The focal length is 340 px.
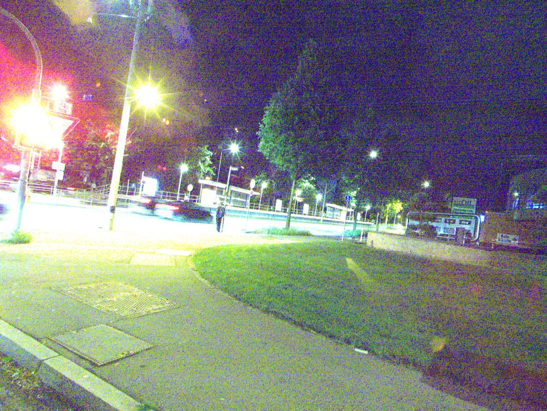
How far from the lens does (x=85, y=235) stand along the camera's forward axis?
11.4 m

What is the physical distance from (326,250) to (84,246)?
21.1ft

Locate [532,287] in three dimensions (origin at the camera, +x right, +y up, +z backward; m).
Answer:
(4.63, -1.40, -5.88)

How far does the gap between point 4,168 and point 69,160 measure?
38.7 feet

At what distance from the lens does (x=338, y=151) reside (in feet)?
77.5

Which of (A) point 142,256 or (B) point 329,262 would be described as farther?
(A) point 142,256

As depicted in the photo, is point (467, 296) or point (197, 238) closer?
point (467, 296)

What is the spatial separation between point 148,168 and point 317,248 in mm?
69128

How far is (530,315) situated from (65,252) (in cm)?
891

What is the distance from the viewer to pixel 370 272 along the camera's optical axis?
625cm

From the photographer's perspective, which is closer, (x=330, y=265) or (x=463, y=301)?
(x=463, y=301)

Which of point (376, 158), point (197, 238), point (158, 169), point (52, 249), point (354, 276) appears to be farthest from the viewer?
point (158, 169)

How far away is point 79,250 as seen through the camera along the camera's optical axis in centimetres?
819

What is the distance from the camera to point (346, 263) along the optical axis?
6.80 m

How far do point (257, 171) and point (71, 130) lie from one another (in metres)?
64.3

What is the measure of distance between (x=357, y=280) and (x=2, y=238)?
9226 millimetres

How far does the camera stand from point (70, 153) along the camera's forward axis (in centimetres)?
4782

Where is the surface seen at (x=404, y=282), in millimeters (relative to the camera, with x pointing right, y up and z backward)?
(2307, -1292, -5839)

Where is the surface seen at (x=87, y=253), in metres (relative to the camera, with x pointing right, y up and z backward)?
(-4.27, -1.07, -7.82)

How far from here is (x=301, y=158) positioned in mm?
23051

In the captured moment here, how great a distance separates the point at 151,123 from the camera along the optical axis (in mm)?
71305

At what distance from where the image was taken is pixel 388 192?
1406 inches

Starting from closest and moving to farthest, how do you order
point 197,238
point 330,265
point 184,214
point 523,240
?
1. point 330,265
2. point 197,238
3. point 184,214
4. point 523,240
